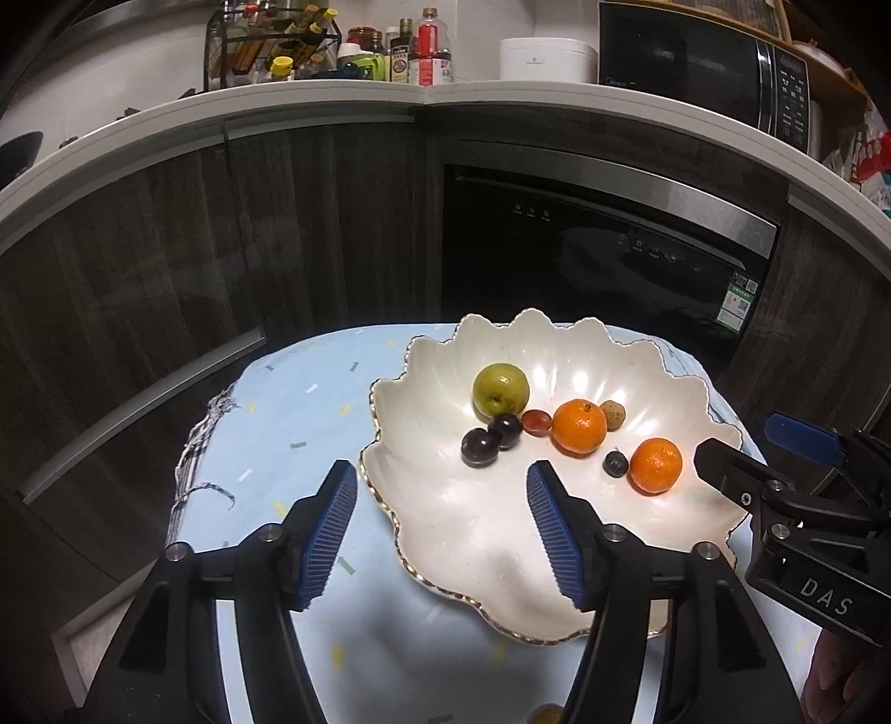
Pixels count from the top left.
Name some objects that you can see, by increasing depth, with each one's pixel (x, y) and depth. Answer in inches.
- white scalloped bowl: [468, 534]; 8.2 in
- dark purple grape: [615, 464]; 9.4 in
- dark purple grape: [479, 447]; 9.6 in
- dark purple grape: [509, 427]; 10.1 in
- black built-in oven: [568, 237]; 19.4 in

